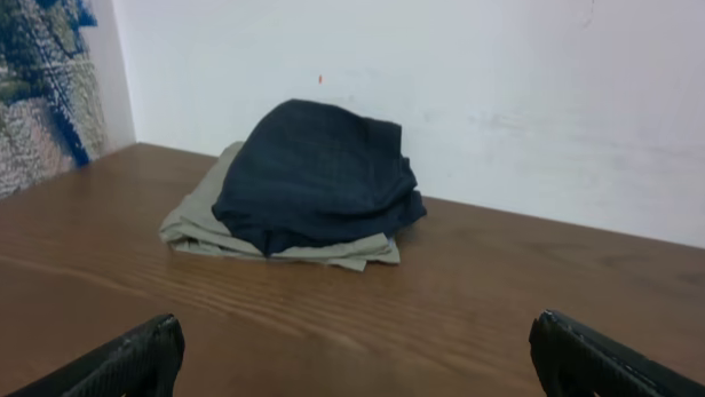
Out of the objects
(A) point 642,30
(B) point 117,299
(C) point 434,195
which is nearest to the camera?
(B) point 117,299

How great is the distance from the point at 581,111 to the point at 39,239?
2.356ft

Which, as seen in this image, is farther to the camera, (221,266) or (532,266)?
(532,266)

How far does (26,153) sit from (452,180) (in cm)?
62.9

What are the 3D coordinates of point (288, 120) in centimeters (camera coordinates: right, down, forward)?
(-9.6, -11.7, 56.3)

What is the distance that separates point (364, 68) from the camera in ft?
1.86

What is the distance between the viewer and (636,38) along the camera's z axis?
0.48 metres

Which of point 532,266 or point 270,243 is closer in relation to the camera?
point 270,243

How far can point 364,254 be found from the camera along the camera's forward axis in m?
0.44

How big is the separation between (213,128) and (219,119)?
0.88 inches

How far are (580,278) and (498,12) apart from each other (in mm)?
370

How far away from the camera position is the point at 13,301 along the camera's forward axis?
344 mm

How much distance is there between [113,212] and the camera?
49.3 centimetres

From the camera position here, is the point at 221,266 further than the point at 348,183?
No

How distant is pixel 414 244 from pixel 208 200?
274 millimetres

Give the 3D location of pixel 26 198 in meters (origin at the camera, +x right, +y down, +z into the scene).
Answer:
(-0.437, 0.000, 0.501)

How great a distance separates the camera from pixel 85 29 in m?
0.57

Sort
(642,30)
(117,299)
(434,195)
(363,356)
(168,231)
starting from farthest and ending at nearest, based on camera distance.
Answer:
(434,195)
(642,30)
(168,231)
(117,299)
(363,356)

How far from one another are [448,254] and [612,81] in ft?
1.09

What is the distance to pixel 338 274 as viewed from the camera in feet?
1.41

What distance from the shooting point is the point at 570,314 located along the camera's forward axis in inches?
16.08

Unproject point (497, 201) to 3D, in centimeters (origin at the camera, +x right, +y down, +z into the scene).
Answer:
(24.2, 0.6, 61.7)

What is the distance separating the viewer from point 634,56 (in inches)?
19.10
